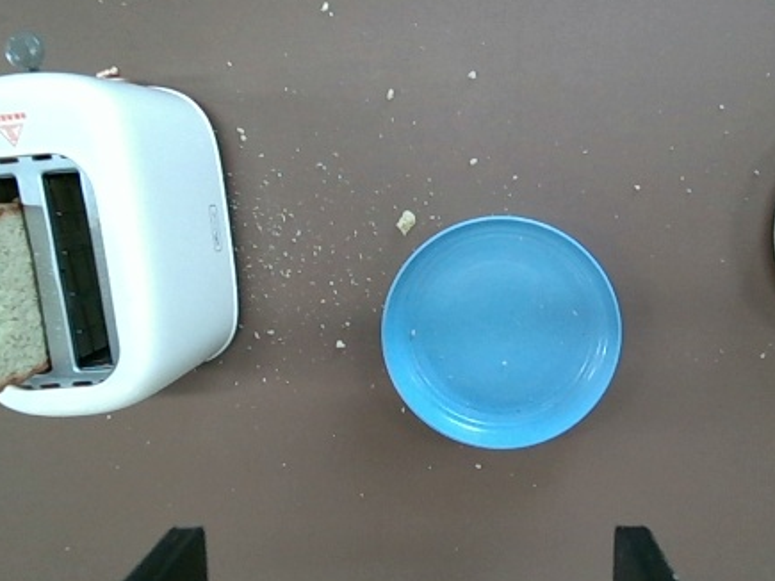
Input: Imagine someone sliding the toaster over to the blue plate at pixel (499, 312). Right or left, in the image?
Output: Right.
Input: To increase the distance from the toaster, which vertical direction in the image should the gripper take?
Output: Down.
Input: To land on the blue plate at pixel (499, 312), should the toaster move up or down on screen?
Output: Down.
